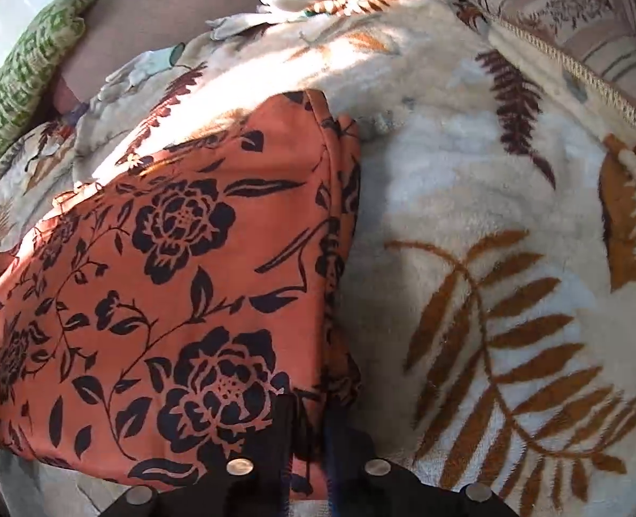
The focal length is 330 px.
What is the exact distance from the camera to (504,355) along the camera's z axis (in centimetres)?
12.8

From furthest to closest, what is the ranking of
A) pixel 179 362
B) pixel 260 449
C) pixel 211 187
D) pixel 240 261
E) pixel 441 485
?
pixel 211 187, pixel 240 261, pixel 179 362, pixel 441 485, pixel 260 449

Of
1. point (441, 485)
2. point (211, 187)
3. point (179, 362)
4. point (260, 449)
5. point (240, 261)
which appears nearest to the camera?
point (260, 449)

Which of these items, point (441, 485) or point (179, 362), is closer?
point (441, 485)

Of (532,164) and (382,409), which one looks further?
(532,164)

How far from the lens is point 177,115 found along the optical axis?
330 millimetres

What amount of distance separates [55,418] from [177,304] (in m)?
0.118

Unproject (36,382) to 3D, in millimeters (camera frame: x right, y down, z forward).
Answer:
(-205, 78, 160)

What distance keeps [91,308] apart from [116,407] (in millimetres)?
81

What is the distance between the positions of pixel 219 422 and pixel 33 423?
157mm

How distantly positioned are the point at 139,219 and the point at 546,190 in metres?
0.264

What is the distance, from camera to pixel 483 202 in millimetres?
149

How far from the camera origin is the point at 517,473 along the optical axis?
0.102 m

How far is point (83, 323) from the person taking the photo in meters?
0.180

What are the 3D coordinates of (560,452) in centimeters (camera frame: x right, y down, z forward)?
(11.6, 8.2, 10.1)

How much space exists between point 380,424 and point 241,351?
70 millimetres

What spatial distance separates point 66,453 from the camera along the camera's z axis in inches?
5.02

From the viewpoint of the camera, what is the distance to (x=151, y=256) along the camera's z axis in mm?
190

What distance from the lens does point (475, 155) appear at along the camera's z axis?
0.579ft

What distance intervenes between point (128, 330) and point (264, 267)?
0.304 ft

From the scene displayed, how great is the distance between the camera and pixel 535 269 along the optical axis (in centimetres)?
14.1

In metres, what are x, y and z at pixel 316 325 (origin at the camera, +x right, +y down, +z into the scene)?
(-0.001, 0.027, 0.130)

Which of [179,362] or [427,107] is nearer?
[179,362]
